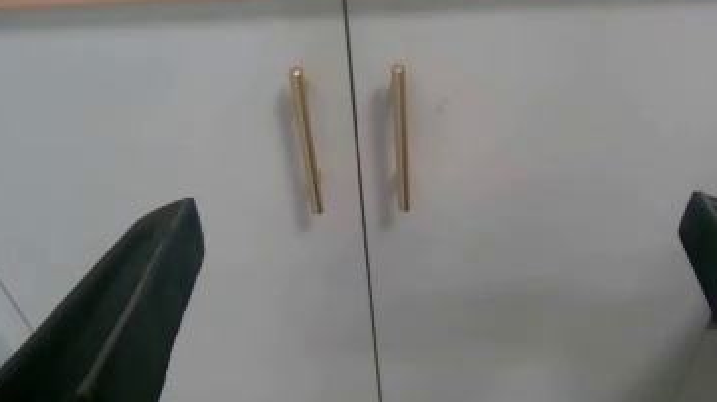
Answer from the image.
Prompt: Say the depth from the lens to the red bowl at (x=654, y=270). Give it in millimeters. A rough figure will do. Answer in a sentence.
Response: There isn't a red bowl in this view.

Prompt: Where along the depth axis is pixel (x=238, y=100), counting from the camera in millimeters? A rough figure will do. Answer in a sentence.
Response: It's roughly 541 mm from the lens.

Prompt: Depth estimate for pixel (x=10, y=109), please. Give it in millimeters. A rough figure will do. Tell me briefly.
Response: Looks like 548 mm.

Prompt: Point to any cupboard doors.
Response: (x=559, y=260)

